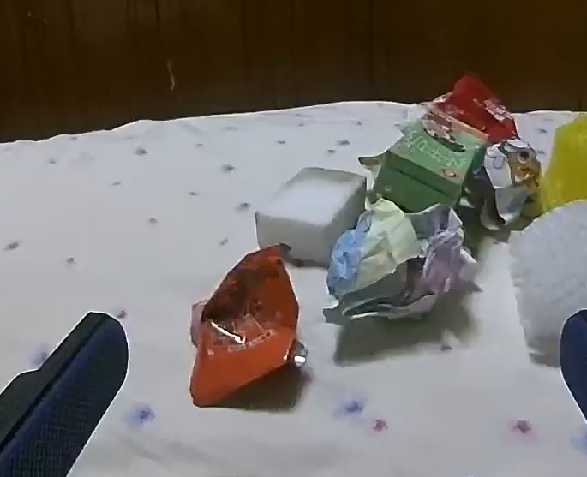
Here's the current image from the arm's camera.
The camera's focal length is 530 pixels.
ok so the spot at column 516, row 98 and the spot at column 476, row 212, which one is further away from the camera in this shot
the spot at column 516, row 98
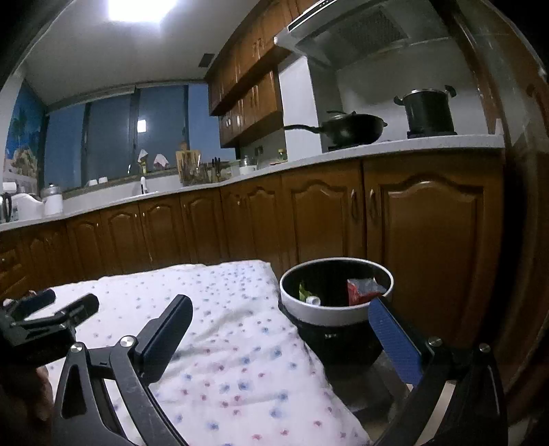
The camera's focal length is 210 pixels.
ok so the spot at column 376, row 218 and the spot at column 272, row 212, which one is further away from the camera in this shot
the spot at column 272, row 212
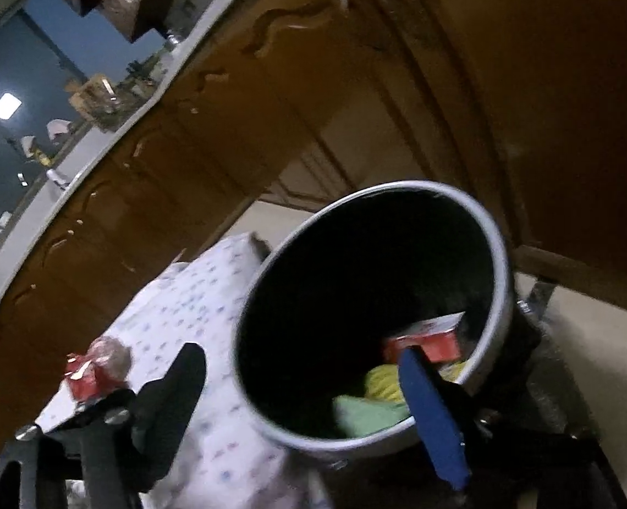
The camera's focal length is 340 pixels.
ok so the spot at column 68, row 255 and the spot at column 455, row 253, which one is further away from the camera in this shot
the spot at column 68, row 255
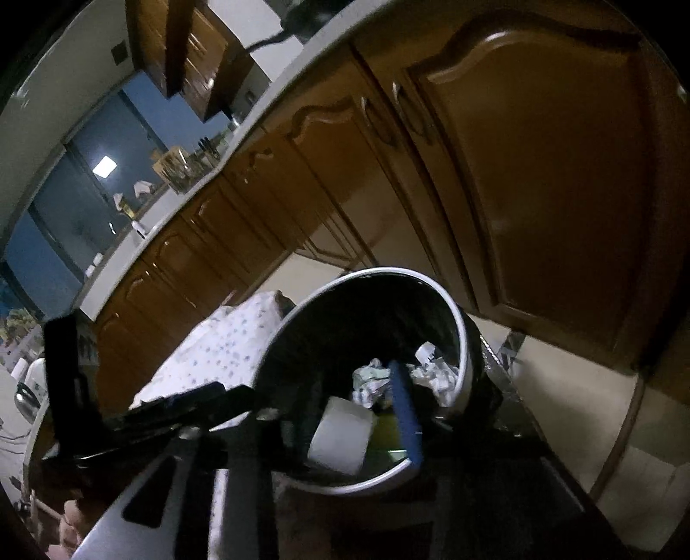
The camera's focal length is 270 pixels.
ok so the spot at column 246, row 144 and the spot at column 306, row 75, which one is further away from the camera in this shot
the spot at column 246, row 144
